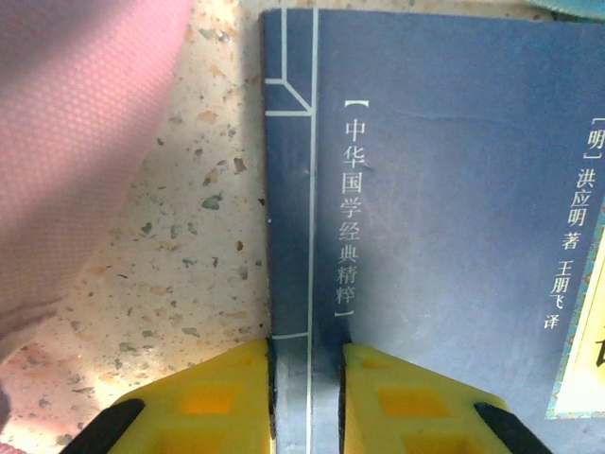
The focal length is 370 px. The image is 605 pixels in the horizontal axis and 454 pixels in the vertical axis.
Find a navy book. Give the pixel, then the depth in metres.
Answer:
[454,188], 0.081 metres

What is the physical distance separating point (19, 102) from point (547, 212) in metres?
0.107

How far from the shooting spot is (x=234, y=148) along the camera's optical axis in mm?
77

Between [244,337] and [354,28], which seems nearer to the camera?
[354,28]

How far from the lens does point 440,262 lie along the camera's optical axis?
8.7 centimetres

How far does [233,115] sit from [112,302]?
0.161ft

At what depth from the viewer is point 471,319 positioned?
3.72 inches

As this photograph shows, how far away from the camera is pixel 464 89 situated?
0.243ft

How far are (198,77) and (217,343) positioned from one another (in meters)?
0.061

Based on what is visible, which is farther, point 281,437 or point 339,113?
point 281,437

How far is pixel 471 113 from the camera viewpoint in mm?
76

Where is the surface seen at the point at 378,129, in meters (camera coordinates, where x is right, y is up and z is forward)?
(0.015, 0.020, 0.074)

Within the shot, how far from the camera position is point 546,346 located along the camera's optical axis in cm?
10.2

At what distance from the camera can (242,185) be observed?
8.0 cm

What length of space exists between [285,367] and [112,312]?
0.042 metres

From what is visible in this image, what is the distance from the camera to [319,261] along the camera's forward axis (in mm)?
80

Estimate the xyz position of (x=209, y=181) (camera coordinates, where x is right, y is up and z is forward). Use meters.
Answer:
(-0.020, 0.010, 0.078)
